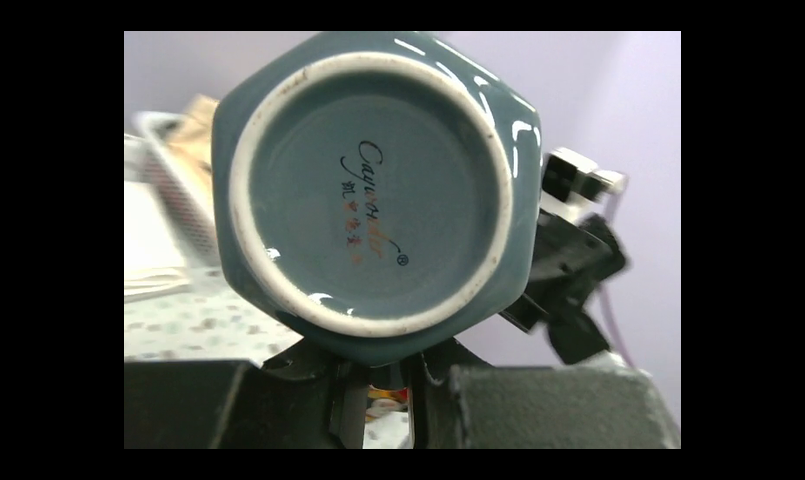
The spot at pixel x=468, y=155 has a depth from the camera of 66 millimeters.
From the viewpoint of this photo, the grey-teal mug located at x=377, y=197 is 69 millimeters away.
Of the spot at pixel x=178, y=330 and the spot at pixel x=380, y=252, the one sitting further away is the spot at pixel x=178, y=330.
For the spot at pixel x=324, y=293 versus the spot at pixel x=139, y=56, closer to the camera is the spot at pixel x=324, y=293.
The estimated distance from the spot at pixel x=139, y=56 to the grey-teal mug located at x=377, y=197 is 654 millimeters.
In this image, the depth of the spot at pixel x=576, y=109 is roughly 632 millimeters.
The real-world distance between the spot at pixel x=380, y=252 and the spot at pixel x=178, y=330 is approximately 508 millimeters.
